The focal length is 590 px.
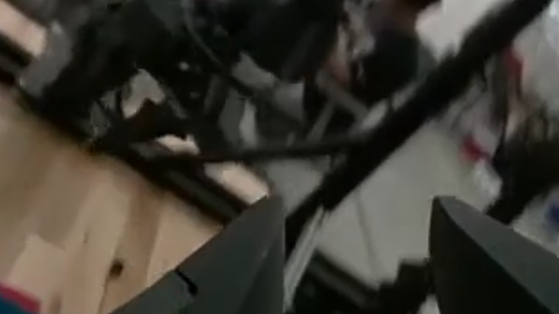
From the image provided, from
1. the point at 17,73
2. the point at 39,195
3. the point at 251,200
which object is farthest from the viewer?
the point at 251,200

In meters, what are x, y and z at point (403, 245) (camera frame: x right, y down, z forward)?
(0.811, 0.573, 3.812)

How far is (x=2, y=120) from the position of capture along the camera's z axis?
70.1cm

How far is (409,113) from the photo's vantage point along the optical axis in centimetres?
77.4

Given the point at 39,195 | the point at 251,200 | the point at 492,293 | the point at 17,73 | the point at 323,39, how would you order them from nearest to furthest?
1. the point at 492,293
2. the point at 323,39
3. the point at 39,195
4. the point at 17,73
5. the point at 251,200

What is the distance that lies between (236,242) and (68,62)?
80.5cm

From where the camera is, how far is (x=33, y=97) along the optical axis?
74.3 cm

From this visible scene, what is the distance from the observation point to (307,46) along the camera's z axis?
1.661 ft

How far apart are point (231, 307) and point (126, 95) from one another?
762 mm

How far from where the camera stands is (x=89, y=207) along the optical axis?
69.7cm

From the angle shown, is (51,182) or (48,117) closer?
(51,182)

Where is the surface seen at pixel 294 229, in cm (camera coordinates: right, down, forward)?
(2.4, 10.6, 87.7)

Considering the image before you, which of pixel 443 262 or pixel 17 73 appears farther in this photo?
pixel 17 73

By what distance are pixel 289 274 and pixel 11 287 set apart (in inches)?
15.64

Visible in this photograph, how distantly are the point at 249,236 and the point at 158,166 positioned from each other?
29.83 inches

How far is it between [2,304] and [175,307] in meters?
0.441

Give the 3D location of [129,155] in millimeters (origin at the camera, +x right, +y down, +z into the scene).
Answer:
(-203, -4, 818)

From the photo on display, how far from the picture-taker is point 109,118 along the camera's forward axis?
79.6cm

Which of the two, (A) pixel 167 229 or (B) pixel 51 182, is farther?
(A) pixel 167 229

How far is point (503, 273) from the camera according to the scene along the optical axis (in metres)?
0.074

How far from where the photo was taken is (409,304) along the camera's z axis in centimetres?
98.3

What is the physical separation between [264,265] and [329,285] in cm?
88.0

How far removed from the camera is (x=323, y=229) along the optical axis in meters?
0.870
